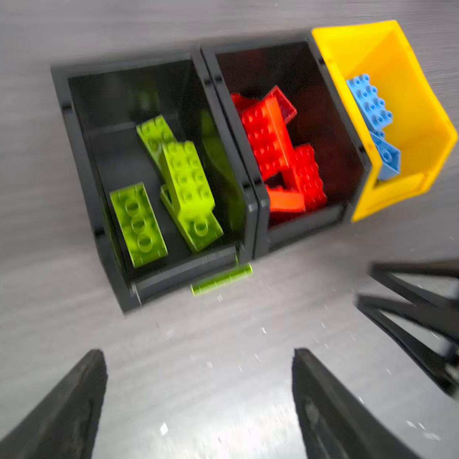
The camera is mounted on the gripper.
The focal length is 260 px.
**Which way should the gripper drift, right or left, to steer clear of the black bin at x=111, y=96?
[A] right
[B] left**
A

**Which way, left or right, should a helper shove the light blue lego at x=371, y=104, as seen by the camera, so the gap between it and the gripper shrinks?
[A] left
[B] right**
A

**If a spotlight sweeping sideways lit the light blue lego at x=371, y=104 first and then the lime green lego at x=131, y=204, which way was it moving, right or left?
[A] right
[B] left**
B

